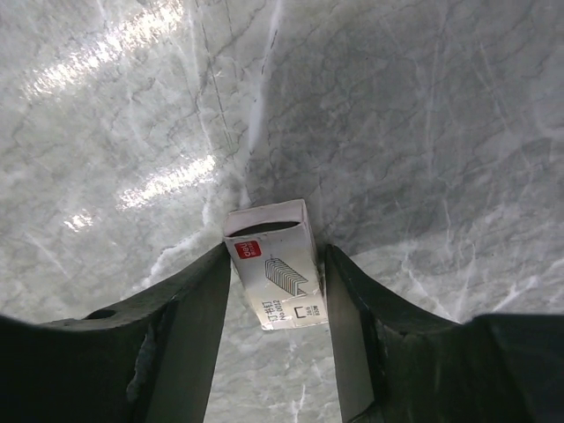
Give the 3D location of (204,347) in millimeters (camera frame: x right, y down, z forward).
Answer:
(-26, 42, 105)

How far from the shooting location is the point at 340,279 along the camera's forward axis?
0.105 meters

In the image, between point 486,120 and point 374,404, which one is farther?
point 486,120

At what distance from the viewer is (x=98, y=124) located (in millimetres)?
120

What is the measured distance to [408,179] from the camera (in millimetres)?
129

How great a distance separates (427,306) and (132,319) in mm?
143

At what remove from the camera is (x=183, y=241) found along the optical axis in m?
0.150

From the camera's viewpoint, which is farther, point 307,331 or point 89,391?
point 307,331

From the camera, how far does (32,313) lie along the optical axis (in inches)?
7.21

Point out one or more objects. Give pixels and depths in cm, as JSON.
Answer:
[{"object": "table", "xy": [397, 106], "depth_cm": 11.3}, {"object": "small staple box", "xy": [283, 286], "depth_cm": 14.2}]

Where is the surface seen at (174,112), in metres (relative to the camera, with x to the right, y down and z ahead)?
(-0.038, -0.033, 0.117)

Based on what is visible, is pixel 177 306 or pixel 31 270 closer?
pixel 177 306

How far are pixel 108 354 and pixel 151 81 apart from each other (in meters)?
0.088

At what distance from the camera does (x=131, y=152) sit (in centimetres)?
12.6

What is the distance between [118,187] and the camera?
135mm

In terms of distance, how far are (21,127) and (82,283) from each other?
80mm

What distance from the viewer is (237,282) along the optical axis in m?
0.164
